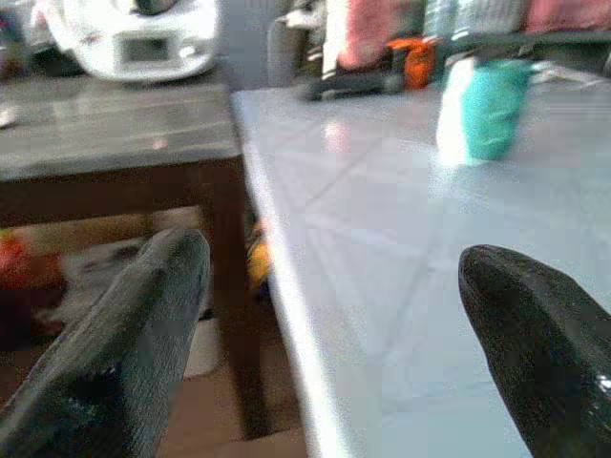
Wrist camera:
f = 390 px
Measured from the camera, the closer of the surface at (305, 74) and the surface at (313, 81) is the surface at (313, 81).
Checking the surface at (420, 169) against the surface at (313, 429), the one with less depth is the surface at (313, 429).
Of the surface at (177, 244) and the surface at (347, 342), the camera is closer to the surface at (177, 244).
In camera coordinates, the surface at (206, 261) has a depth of 0.101 m.
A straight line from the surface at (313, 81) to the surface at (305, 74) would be 0.256 m long.
